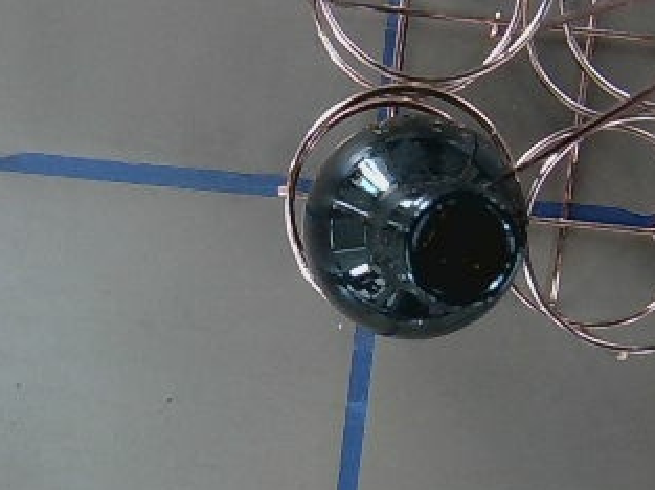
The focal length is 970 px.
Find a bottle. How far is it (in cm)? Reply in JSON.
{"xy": [413, 208], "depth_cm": 21.9}
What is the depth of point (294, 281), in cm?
47.1
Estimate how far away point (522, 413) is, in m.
0.479
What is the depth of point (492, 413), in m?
0.479
